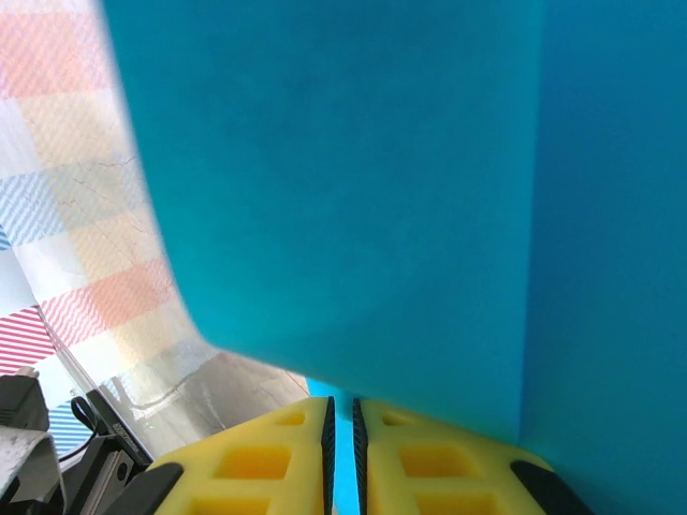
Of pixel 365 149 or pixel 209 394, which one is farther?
pixel 209 394

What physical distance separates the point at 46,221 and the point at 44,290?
198 millimetres

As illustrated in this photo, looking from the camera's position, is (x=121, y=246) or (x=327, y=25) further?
(x=121, y=246)

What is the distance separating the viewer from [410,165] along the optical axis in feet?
0.200

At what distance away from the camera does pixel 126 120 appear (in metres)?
0.122

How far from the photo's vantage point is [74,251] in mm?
248

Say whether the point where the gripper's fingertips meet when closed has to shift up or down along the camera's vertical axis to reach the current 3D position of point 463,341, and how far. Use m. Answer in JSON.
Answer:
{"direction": "up", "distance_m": 0.022}

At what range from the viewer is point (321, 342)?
9.1cm

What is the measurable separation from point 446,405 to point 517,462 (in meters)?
0.014

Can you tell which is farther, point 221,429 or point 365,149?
point 221,429

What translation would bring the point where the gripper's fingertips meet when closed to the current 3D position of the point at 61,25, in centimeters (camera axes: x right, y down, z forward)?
(-8.8, -10.8, 3.8)

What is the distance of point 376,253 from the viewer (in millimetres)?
71

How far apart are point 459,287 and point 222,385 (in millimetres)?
119

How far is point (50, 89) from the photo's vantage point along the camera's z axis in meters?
0.163

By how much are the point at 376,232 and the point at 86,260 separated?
8.76 inches

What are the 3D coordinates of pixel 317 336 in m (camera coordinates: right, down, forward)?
(-0.005, 0.017, 0.091)

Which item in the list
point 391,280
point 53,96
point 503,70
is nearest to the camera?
point 503,70

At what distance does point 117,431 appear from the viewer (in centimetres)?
40.4

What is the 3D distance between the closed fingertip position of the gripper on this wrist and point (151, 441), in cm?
28.6

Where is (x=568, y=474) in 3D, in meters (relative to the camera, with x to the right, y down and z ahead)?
(0.033, 0.031, 0.061)

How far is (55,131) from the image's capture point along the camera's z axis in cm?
18.1

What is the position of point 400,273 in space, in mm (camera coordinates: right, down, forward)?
(10, 2, 69)

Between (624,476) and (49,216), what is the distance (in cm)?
30.8

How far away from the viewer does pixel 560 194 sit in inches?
1.90

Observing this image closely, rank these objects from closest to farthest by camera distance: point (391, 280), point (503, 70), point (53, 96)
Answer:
point (503, 70), point (391, 280), point (53, 96)

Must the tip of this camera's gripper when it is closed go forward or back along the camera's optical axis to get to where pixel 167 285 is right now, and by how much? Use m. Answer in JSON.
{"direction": "forward", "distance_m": 0.062}

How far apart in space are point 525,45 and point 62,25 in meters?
0.144
